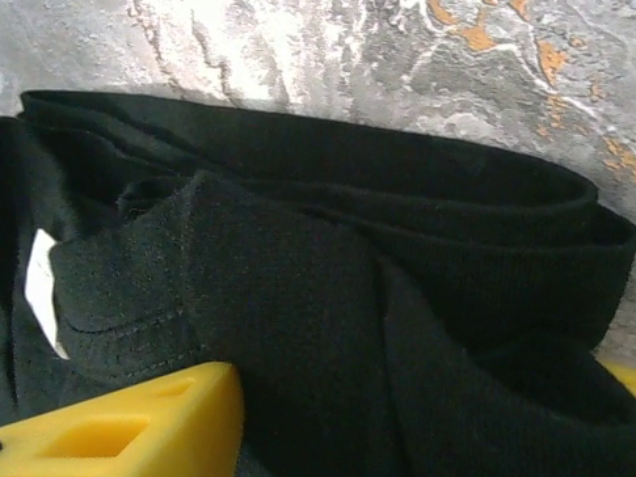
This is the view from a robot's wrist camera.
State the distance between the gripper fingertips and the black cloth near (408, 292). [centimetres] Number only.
2.5

